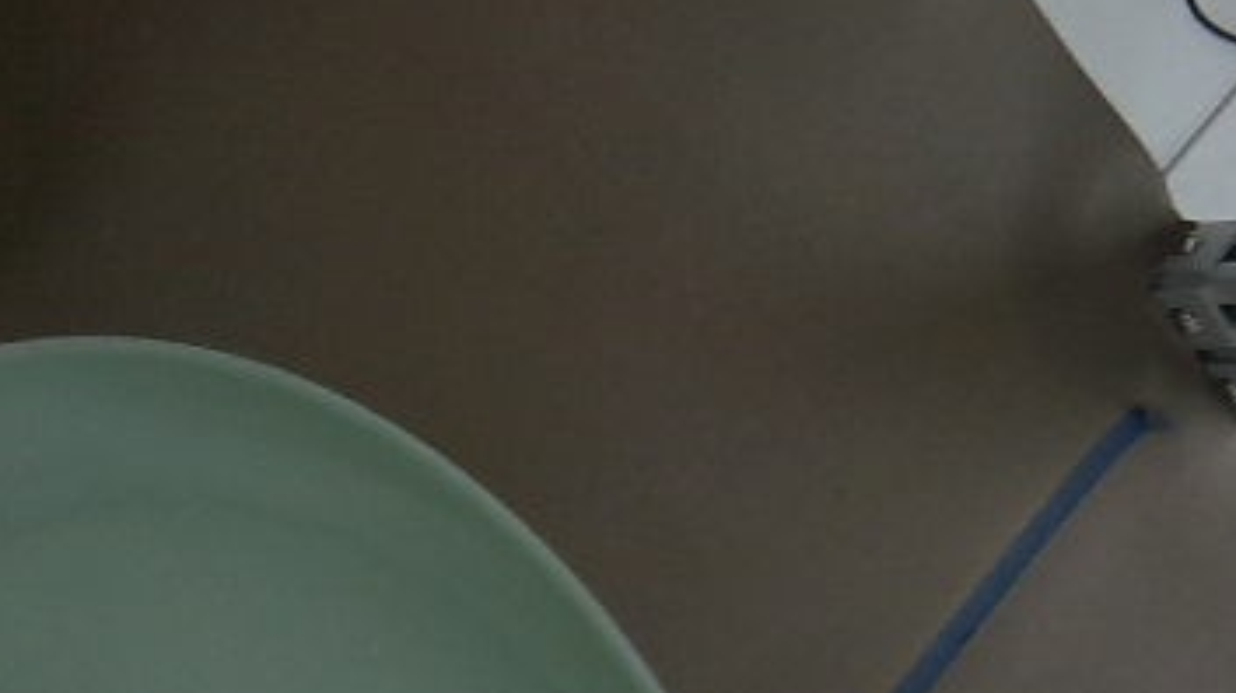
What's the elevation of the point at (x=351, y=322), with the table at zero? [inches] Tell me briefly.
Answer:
The point at (x=351, y=322) is 0.0 inches above the table.
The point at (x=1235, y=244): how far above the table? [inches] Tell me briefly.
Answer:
Relative to the table, the height of the point at (x=1235, y=244) is 1.1 inches.
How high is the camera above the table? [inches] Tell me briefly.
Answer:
The camera is 15.9 inches above the table.
